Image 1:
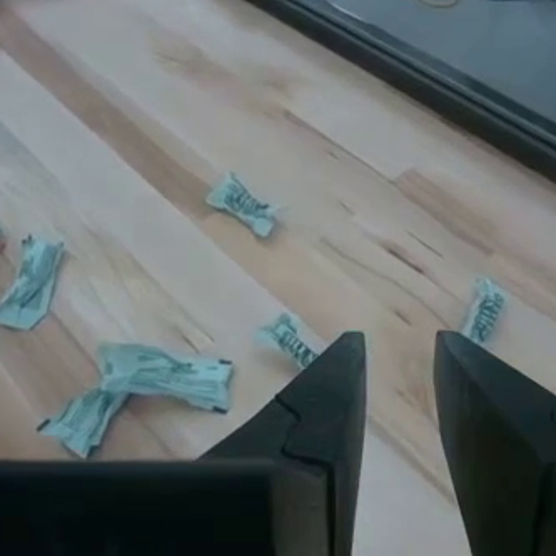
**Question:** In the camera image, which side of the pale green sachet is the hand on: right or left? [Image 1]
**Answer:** Right.

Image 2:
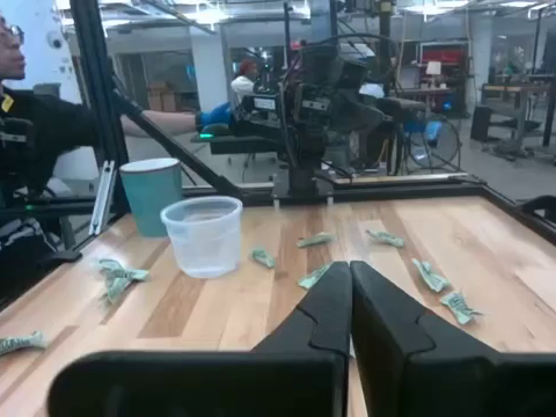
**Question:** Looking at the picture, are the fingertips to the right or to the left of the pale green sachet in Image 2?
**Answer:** Right.

